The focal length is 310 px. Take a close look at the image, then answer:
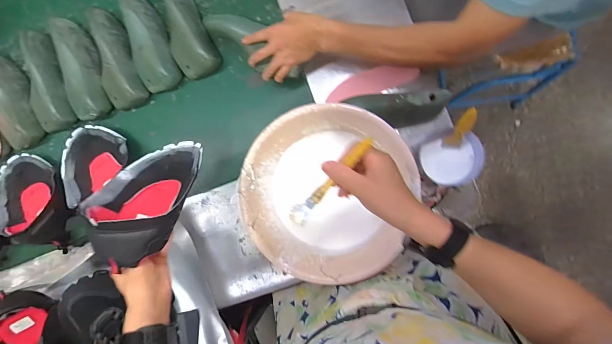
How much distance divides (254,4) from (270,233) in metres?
0.523

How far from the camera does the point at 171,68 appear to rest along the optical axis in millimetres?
715

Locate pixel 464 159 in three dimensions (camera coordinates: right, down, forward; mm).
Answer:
(288, -22, 571)

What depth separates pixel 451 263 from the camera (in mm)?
371

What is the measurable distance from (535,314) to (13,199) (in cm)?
108.1

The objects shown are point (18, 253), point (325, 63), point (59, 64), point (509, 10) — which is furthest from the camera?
point (18, 253)

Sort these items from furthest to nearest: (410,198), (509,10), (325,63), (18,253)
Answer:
(18,253)
(325,63)
(509,10)
(410,198)

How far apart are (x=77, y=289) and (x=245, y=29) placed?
2.186 ft

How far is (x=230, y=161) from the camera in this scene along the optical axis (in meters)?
0.763

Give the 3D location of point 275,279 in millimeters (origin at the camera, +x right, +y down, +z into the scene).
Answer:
(-66, 233, 682)

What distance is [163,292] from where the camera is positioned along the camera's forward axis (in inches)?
18.35

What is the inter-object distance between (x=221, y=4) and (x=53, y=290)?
783 mm

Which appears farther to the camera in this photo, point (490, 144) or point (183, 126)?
point (490, 144)

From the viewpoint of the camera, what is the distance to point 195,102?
0.762 meters

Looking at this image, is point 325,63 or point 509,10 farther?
point 325,63

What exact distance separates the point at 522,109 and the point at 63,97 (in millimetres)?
1573

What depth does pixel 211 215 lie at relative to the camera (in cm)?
71.1

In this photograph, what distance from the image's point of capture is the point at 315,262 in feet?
1.931

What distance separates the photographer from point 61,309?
0.647 m

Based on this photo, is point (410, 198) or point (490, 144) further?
point (490, 144)

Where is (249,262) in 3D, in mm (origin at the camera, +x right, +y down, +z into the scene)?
(-124, 200, 695)

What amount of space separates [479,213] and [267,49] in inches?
44.89

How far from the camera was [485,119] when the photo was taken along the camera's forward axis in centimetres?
133.1
